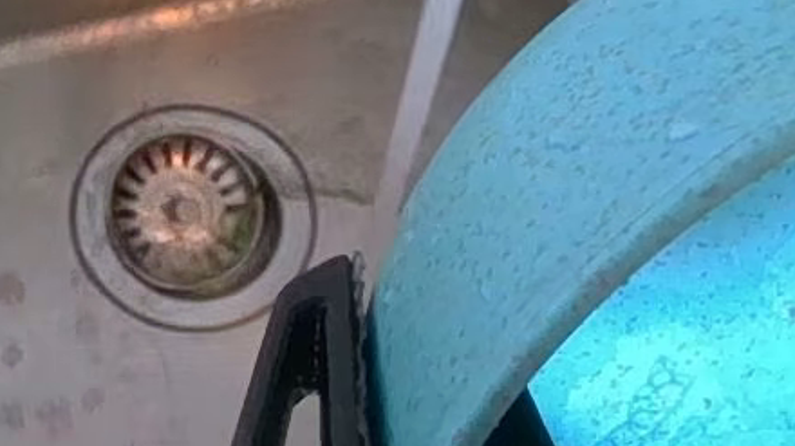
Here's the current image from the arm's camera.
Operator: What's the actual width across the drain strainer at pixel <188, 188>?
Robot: Roughly 121 mm
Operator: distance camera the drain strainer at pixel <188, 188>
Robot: Roughly 600 mm
